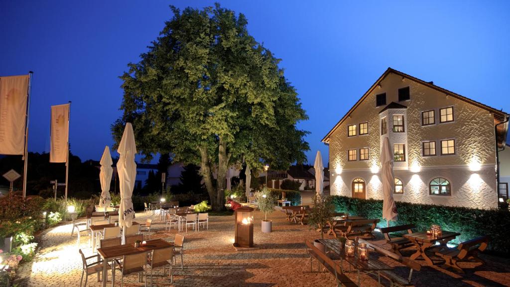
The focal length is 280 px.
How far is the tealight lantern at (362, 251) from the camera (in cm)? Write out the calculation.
Endpoints: (362, 242), (363, 260)
Actual size ~ 40.1 cm
Apparent size = sqrt((363 - 362)**2 + (260 - 242)**2) = 18 px
Depth = focal length * actual size / apparent size = 280 * 40.1 / 18 = 623.8 cm
